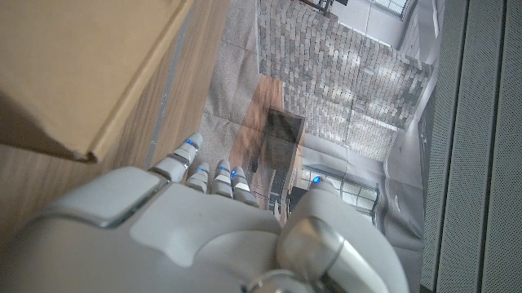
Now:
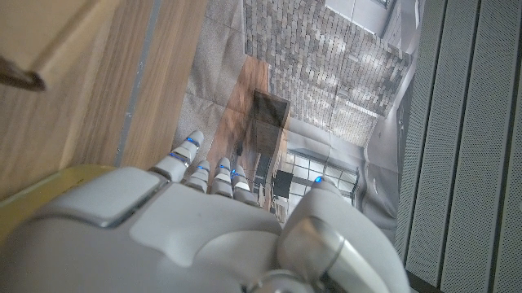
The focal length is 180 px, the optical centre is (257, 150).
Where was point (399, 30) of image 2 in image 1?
[417, 41]
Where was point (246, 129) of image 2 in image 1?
[261, 145]
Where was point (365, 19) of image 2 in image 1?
[380, 33]
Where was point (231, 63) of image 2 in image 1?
[246, 82]
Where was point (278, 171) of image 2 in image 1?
[293, 187]
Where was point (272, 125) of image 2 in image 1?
[287, 141]
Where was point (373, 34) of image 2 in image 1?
[389, 47]
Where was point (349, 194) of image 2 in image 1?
[369, 212]
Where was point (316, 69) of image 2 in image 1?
[331, 84]
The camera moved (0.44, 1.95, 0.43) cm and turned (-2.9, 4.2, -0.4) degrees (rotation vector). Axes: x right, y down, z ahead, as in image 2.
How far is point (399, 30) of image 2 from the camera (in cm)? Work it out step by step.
Match in image 1: (417, 41)
Lens distortion: small, but non-square pixels can throw off triangulation
Estimated depth ≈ 72.9 cm
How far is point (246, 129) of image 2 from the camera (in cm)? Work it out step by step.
Match in image 1: (261, 145)
Lens distortion: small
Without the rotation = (261, 145) rotated by (2.9, -4.2, 0.4) degrees = (248, 136)
Disparity in y = 136 - 129 = 7 px, too small to triangulate
Estimated depth ≈ 55.5 cm
